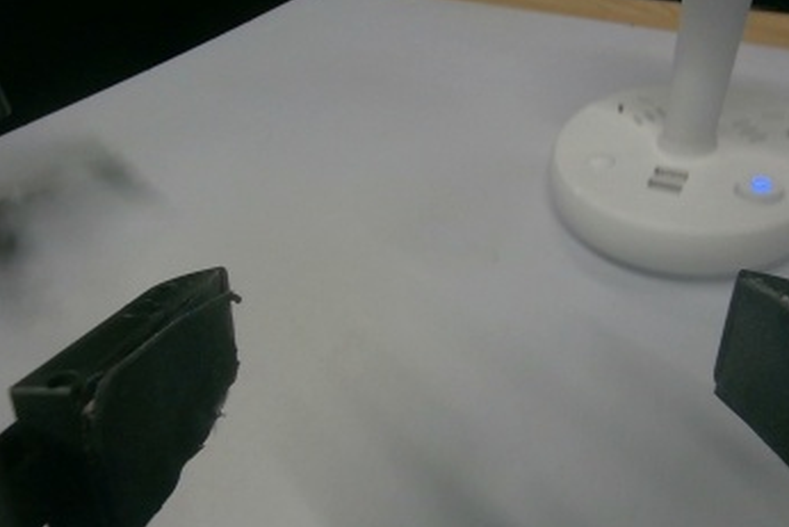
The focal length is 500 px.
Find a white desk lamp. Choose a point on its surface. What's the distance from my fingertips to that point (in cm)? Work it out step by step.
Where the fingertips would meet: at (462, 288), depth ≈ 11.2 cm
White desk lamp: at (701, 185), depth ≈ 19.9 cm
Forward = object depth − fingertip depth = 19.9 − 11.2 = 8.7 cm
Right of the fingertips ≈ 10.3 cm
Down from the fingertips ≈ -3.6 cm
Distance = √(forward² + right² + down²) = √(8.7² + 10.3² + (-3.6)²) = 14.0 cm
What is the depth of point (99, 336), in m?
0.065
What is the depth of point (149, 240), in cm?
29.7
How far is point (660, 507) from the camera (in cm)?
14.8
